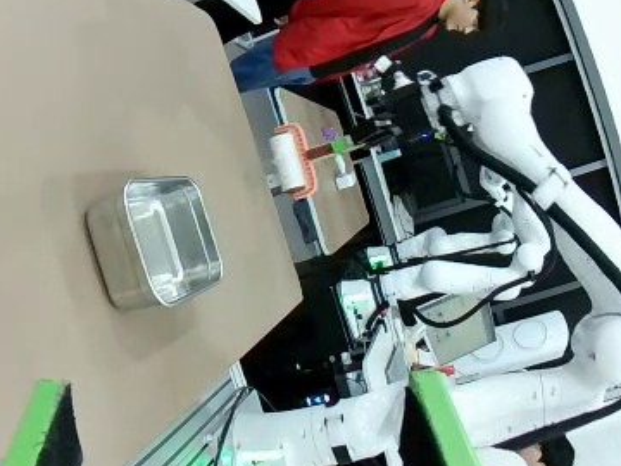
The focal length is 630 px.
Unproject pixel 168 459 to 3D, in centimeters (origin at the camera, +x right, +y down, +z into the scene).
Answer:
(-19.9, 32.9, 84.9)

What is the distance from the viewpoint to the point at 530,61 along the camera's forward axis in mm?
4148

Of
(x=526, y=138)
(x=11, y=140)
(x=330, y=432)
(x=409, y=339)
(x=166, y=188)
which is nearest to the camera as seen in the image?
(x=11, y=140)

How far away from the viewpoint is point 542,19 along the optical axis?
4068 mm

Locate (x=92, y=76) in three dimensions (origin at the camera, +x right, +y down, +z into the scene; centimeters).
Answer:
(-24.3, -17.7, 66.0)

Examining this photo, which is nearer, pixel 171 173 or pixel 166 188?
pixel 166 188

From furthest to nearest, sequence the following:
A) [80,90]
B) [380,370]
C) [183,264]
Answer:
[380,370] > [183,264] > [80,90]

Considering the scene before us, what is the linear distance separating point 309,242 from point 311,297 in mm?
183

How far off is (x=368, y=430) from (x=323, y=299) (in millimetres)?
1058

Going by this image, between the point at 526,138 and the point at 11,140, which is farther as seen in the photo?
the point at 526,138

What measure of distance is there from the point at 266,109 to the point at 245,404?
1236mm

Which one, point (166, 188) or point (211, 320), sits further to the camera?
point (211, 320)

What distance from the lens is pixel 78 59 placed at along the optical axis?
2.096 feet

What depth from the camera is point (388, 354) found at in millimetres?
2494

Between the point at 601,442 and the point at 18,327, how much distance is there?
453.5 centimetres

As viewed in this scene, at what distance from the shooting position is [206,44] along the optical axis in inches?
43.05

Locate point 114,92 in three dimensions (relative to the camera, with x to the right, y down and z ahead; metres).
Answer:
(-0.229, -0.167, 0.702)

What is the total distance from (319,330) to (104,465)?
5.224ft

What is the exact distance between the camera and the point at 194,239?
2.368 feet

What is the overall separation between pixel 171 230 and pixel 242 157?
0.409 m

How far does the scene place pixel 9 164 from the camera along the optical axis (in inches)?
18.98

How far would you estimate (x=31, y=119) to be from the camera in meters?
0.529

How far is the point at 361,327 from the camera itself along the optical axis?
7.201ft
